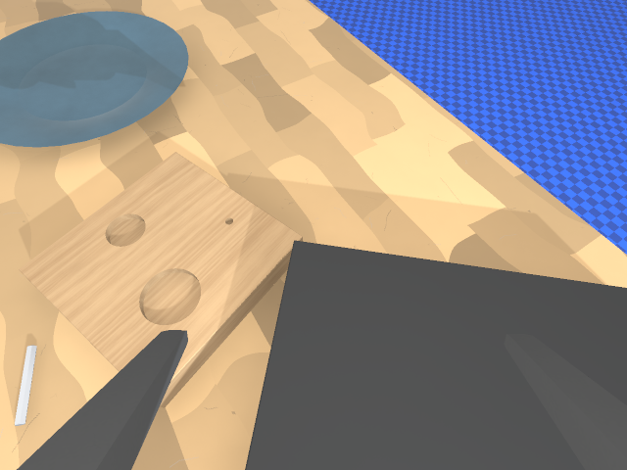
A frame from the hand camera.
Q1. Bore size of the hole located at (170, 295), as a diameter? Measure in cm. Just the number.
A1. 4

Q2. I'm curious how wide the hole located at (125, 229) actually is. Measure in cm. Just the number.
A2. 3

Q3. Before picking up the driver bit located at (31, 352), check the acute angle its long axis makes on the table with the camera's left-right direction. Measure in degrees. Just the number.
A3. 76

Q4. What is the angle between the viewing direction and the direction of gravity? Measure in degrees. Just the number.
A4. 31

